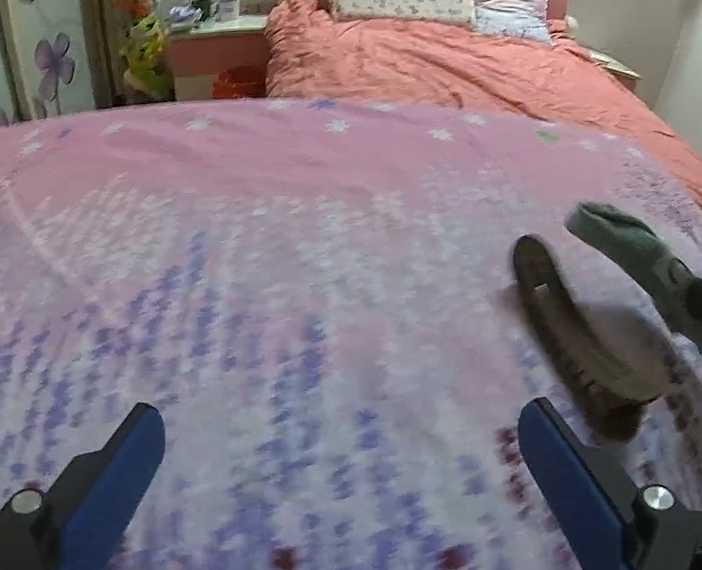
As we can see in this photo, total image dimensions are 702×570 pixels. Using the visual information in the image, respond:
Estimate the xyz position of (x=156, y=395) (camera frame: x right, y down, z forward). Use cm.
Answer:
(-7.5, 4.2, 15.6)

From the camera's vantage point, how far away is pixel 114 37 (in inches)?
64.94

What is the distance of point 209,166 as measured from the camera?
27.2 cm

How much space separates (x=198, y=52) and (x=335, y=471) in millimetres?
1886

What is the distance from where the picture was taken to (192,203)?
0.24 m

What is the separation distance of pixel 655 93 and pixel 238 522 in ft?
11.17

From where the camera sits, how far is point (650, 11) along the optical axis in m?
1.92

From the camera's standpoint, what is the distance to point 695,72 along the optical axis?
200.2 centimetres

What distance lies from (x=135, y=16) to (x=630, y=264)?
82.72 inches

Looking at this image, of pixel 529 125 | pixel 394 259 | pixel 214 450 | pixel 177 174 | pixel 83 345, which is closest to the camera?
pixel 214 450

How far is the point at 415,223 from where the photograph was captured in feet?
0.80

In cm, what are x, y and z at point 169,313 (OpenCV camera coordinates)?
(-8.0, 1.2, 18.5)

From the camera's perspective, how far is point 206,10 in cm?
161.2

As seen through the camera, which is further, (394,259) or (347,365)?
(394,259)

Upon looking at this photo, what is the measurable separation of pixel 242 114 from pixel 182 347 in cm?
22.5

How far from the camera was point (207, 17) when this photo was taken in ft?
5.31

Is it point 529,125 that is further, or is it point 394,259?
point 529,125

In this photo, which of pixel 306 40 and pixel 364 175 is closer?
pixel 364 175

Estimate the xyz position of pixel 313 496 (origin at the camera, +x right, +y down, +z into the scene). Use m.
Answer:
(-0.012, 0.070, 0.136)

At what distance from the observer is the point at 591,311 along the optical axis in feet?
0.68

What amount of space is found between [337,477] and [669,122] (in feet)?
10.94

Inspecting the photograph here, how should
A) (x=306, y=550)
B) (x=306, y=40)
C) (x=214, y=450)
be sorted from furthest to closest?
(x=306, y=40) → (x=214, y=450) → (x=306, y=550)

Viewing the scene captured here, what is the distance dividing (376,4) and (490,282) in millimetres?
1793
